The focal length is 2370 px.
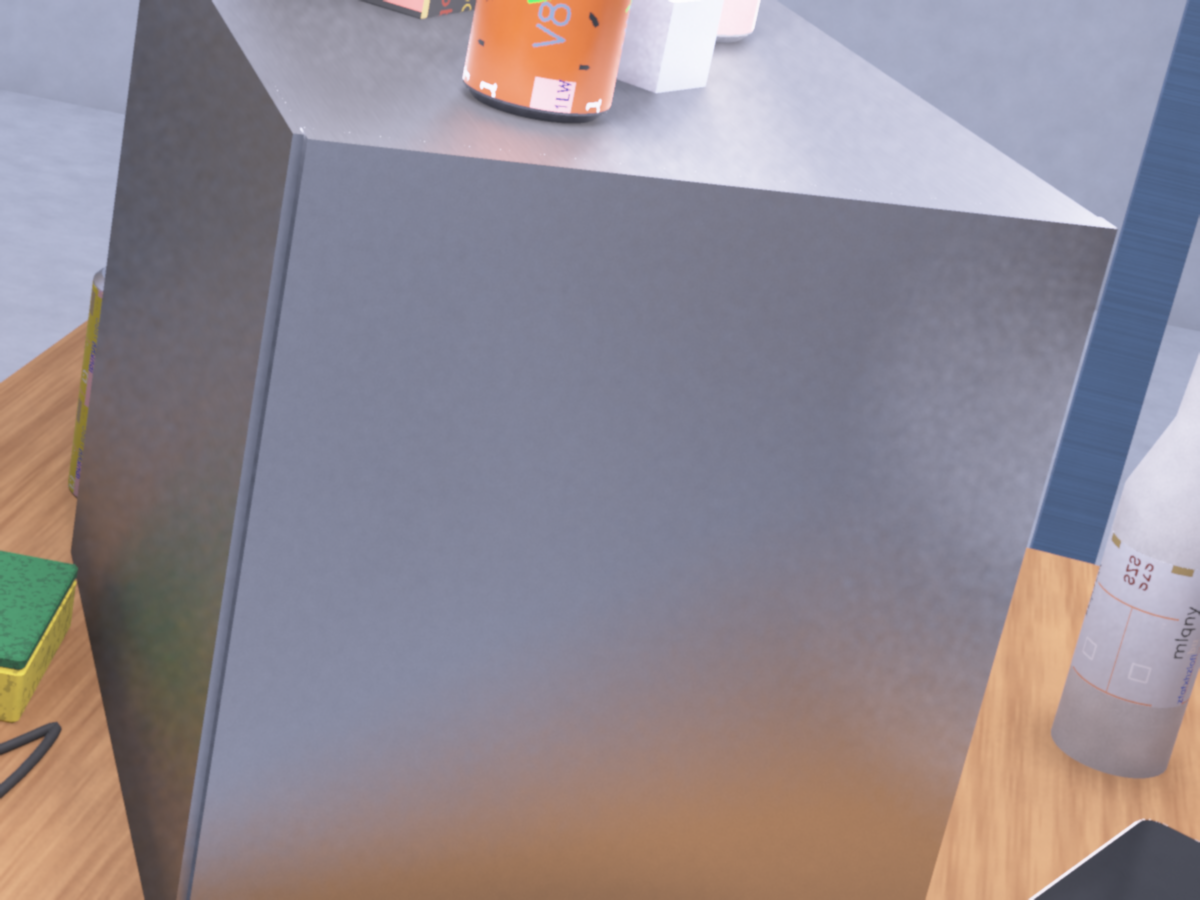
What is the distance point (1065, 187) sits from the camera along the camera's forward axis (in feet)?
14.492

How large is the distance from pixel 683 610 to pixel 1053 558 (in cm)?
61.9

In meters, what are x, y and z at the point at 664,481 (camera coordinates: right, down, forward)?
(0.023, 0.011, 0.826)

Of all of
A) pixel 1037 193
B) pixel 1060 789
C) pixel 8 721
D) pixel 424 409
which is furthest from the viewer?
pixel 1060 789

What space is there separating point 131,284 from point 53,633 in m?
0.159

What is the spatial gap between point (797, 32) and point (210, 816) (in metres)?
0.457

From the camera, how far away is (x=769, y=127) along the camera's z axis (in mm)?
880

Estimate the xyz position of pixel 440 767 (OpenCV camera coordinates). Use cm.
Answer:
(-5.7, 11.4, 84.7)

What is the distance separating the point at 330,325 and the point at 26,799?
0.300 m

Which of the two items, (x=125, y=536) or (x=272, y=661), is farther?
(x=125, y=536)

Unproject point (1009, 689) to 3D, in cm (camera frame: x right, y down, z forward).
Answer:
(21.4, 12.5, 123.6)

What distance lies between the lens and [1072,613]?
4.418 feet

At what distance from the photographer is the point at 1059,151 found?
14.413 feet

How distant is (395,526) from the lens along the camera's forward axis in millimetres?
802

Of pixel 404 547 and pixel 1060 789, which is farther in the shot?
pixel 1060 789

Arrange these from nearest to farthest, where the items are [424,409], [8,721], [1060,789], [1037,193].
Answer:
[424,409] < [1037,193] < [8,721] < [1060,789]

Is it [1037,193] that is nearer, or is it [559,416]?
[559,416]

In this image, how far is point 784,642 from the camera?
34.18 inches

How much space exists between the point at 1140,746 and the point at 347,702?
0.492m

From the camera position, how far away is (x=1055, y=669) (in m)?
1.271

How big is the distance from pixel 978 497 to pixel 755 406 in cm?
10.0

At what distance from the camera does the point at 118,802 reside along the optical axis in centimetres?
96.7

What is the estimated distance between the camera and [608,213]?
77.8cm
